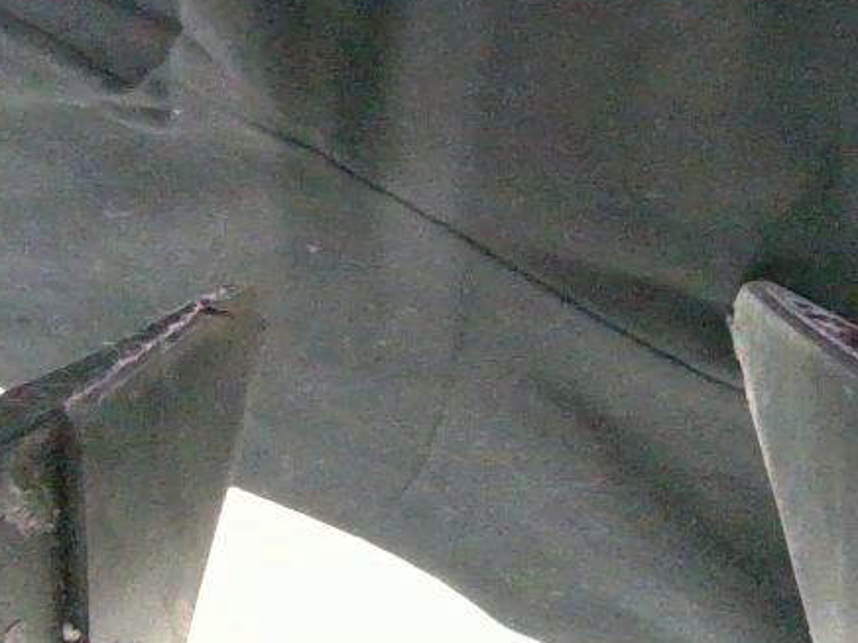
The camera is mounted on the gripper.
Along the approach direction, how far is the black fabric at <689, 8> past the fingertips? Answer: Around 2.7 cm.
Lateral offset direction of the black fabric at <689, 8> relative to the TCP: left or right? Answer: Right.
